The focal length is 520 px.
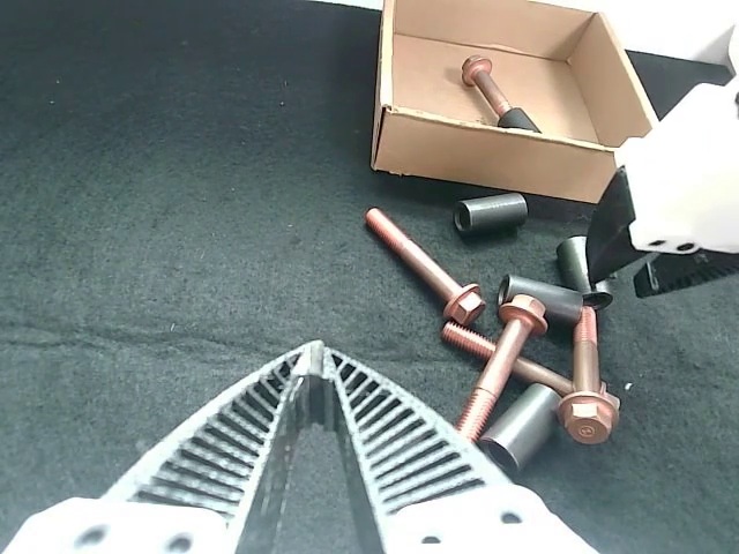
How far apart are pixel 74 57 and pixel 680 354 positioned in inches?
18.43

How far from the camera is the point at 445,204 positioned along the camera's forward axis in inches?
13.12

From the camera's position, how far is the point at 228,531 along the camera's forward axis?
0.08 meters

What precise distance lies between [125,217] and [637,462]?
0.28 m

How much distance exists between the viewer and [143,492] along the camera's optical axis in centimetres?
8.3

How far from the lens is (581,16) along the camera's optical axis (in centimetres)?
45.4

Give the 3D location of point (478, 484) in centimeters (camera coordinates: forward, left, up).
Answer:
(8.6, -1.8, -3.5)

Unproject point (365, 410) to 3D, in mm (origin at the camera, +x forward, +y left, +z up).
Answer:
(106, 1, -28)

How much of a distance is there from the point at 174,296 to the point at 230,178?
0.316 feet

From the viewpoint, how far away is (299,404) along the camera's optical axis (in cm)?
11.7

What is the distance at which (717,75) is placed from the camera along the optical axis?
1.675ft

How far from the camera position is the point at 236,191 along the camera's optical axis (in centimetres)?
30.9

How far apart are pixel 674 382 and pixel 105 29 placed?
0.50 meters

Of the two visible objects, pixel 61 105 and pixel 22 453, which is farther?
pixel 61 105

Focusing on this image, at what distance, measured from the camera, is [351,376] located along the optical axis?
0.374 feet

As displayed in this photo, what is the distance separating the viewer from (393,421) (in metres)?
0.10

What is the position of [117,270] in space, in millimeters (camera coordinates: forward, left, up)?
(259, 125, 2)

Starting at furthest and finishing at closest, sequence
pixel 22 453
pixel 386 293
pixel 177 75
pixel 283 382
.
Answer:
pixel 177 75, pixel 386 293, pixel 22 453, pixel 283 382

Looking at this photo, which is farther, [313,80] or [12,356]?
[313,80]

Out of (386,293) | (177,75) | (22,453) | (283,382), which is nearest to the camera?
(283,382)

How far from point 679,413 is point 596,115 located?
0.802 feet

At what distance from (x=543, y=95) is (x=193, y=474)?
1.396 ft

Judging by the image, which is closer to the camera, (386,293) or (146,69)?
(386,293)
